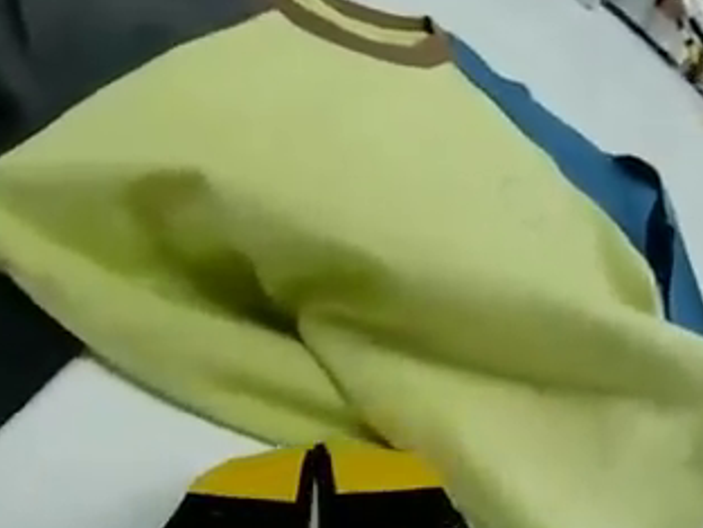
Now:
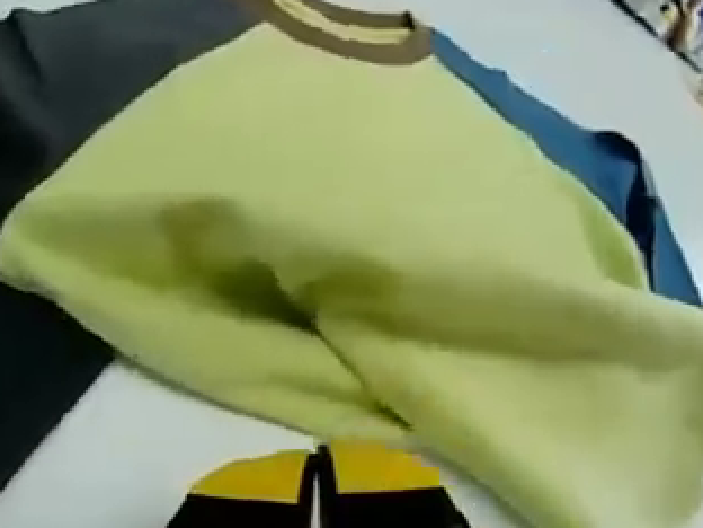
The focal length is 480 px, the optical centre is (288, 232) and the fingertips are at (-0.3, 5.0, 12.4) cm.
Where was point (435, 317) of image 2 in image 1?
[433, 330]
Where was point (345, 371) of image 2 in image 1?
[327, 382]
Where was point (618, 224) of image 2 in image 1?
[635, 250]
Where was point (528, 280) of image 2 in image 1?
[537, 300]
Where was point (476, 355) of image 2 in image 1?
[474, 375]
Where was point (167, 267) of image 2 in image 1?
[139, 250]
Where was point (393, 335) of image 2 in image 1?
[383, 346]
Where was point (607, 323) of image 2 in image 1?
[618, 352]
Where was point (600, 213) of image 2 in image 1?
[617, 237]
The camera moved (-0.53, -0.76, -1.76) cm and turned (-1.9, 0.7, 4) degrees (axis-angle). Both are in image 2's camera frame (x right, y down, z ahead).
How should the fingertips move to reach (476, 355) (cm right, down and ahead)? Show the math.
Same point in image 1: (474, 375)
Lens distortion: large, but it mostly cancels out here
Corrected for the turn = (474, 375) rotated by (1.9, -0.7, -4) degrees = (475, 344)
Parallax in y = 344 - 355 = -11 px
Pixels from centre = 344 - 232 = 112 px
Depth = (focal length * move down - pixels from centre * move ahead) / parallax = (480 * (-0.76) - 112 * (-1.76)) / (-11) = (-364.8 - (-197.12)) / (-11) = -167.68 / (-11) = 15.2 cm
Right of the camera ≈ 6.5 cm
Down from the camera ≈ 4.3 cm
From the fingertips = (right, down, depth) - fingertips = (6.5, 4.3, 15.2) - (-0.3, 5.0, 12.4) = (6.8, -0.7, 2.8) cm
Is that point where the fingertips would close? no
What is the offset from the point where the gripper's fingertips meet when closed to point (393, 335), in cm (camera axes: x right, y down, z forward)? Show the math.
Same point in image 1: (383, 346)
Lens distortion: small
Corrected for the turn = (383, 346) rotated by (1.9, -0.7, -4) degrees = (383, 322)
Parallax in y = 322 - 335 = -13 px
Pixels from centre = 322 - 232 = 90 px
Depth = (focal length * move down - pixels from centre * move ahead) / parallax = (480 * (-0.76) - 90 * (-1.76)) / (-13) = (-364.8 - (-158.4)) / (-13) = -206.4 / (-13) = 15.9 cm
Right of the camera ≈ 3.6 cm
Down from the camera ≈ 3.5 cm
From the fingertips = (right, down, depth) - fingertips = (3.6, 3.5, 15.9) - (-0.3, 5.0, 12.4) = (3.9, -1.5, 3.5) cm
Is that point where the fingertips would close? no
